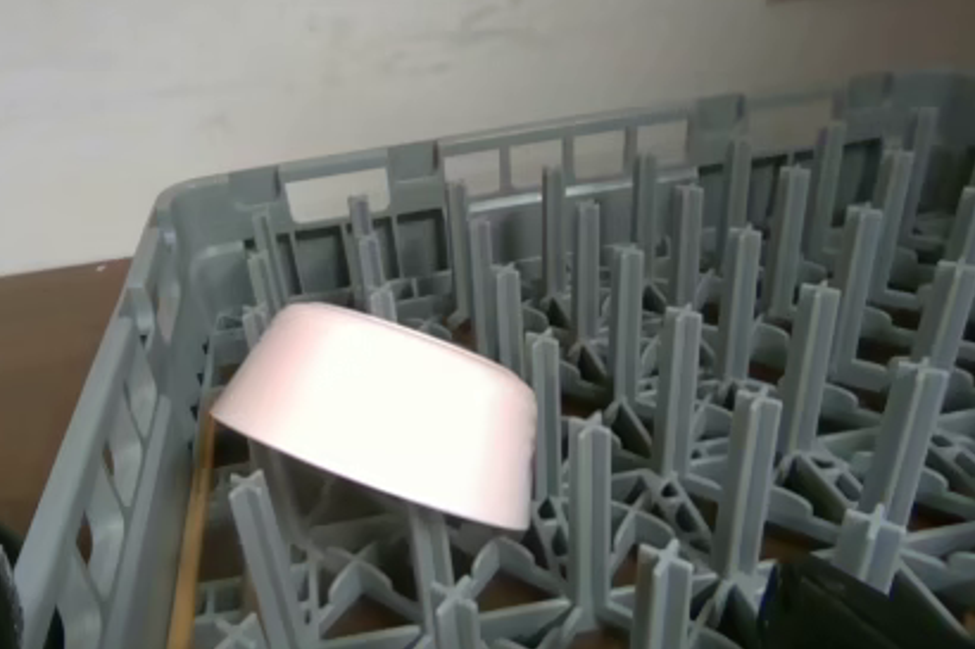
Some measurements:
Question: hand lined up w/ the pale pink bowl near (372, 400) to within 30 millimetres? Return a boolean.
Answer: false

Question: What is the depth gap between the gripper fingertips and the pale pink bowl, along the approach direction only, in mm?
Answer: 130 millimetres

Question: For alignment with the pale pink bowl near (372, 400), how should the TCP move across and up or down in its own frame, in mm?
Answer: 3 millimetres left and 53 millimetres down

